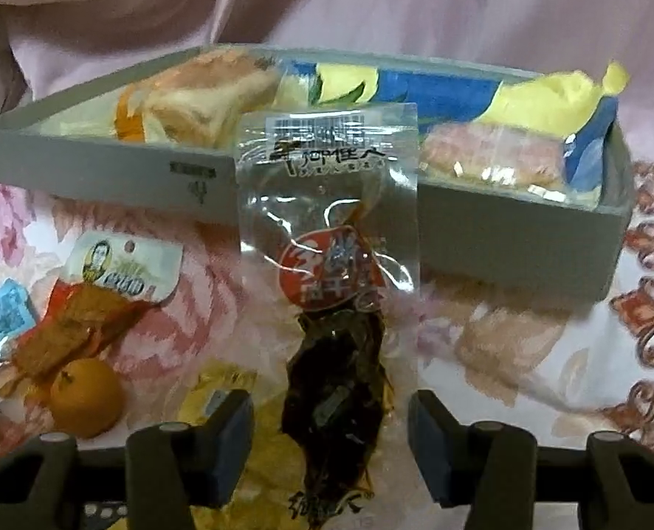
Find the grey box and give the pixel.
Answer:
[514, 233]

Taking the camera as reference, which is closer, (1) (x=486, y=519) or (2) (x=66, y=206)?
(1) (x=486, y=519)

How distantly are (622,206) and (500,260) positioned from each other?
4.6cm

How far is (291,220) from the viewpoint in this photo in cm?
14.0

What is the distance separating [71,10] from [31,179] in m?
0.240

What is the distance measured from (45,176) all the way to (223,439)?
0.221m

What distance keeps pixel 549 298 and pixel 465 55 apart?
13.44 inches

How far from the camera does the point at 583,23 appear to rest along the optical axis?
0.414 metres

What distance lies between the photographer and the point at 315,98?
419 millimetres

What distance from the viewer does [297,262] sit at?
0.140m

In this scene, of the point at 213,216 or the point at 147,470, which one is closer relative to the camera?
the point at 147,470

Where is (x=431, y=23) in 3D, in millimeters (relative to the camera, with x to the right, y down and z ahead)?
(98, -227, 472)

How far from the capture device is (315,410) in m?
0.133

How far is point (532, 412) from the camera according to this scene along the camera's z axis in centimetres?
21.2

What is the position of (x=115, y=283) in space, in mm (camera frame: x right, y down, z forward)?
(-116, 10, 285)

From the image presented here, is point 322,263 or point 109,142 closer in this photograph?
point 322,263

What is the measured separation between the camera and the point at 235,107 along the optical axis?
25.7 cm

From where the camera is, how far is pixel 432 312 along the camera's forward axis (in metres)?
0.220
